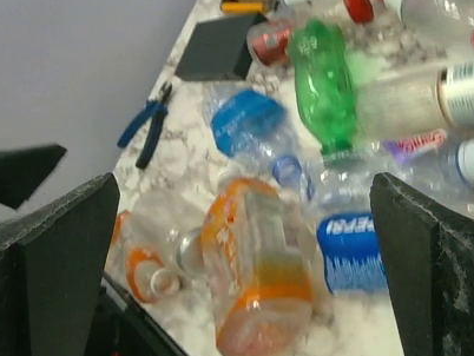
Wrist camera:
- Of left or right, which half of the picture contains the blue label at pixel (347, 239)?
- Right.
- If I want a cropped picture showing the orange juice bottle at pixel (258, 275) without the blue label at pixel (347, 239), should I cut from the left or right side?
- Right.
